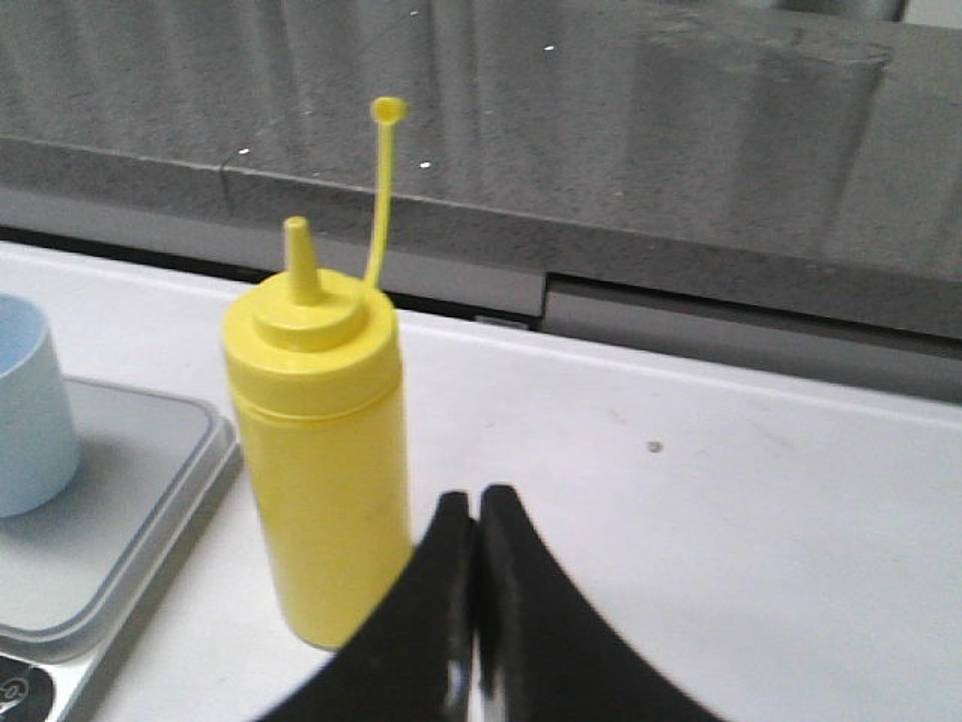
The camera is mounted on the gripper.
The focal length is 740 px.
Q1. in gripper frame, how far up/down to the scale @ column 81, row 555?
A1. 13.1 cm down

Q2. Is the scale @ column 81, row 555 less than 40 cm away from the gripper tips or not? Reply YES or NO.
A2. YES

